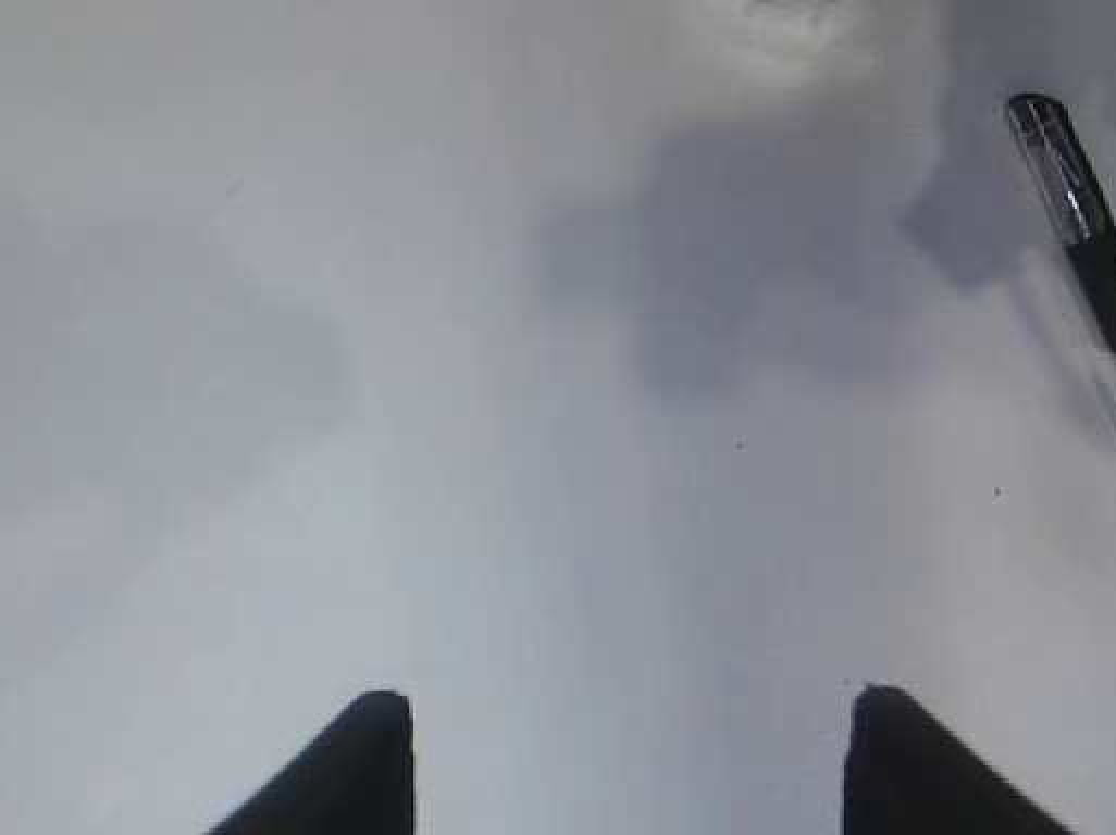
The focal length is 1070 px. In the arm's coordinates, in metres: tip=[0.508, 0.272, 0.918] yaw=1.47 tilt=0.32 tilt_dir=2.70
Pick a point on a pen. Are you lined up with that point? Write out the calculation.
Pen: pixel (1075, 205)
Going straight down, the gripper lands at: (557, 575)
Offset right in the image ≈ 0.126 m
Offset up in the image ≈ 0.092 m
Image right, in the arm's axes = (cos(yaw), sin(yaw)) = (cos(1.47), sin(1.47)) = (0.101, 0.995)
Image up, in the arm's axes = (-sin(yaw), cos(yaw)) = (-0.995, 0.101)
Move = offset right × image right + offset up × image up = 0.126 × (0.101, 0.995) + 0.092 × (-0.995, 0.101) = (-0.079, 0.135) m
Target = tip + move = (0.508, 0.272) + (-0.079, 0.135) = (0.429, 0.407) m
Distance to move = √((-0.079)² + 0.135²) = 0.156 m
Lined up (within 0.02 m)? 0.156 ≥ 0.02, so no
